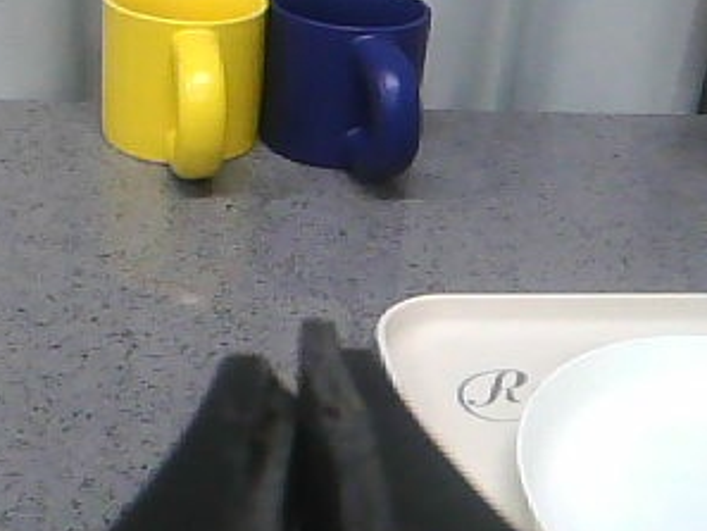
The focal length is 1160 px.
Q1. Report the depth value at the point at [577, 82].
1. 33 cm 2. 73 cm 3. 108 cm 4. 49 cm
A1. 2. 73 cm

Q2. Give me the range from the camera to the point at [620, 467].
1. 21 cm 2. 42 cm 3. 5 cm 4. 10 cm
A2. 2. 42 cm

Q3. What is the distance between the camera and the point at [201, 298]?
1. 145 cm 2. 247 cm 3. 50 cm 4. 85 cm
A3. 3. 50 cm

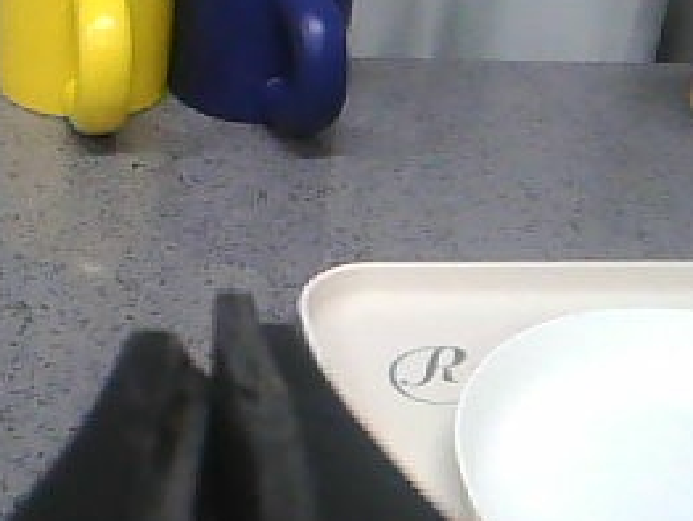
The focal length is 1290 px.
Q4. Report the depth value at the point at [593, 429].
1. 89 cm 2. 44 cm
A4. 2. 44 cm

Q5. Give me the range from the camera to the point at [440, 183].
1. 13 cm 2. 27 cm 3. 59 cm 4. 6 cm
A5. 3. 59 cm

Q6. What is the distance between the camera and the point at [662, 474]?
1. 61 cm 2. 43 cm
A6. 2. 43 cm

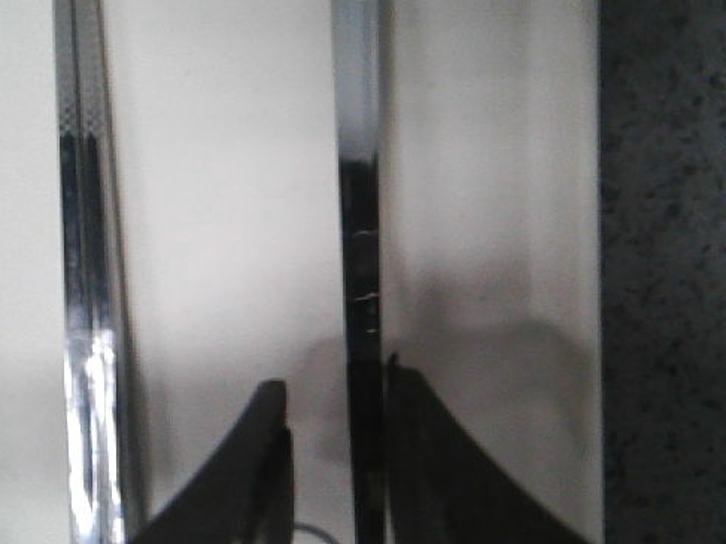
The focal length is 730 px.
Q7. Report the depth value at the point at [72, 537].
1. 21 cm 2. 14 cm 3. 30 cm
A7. 2. 14 cm

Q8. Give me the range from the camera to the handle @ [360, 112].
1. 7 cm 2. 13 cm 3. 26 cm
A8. 2. 13 cm

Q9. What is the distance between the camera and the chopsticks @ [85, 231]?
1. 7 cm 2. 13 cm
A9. 2. 13 cm

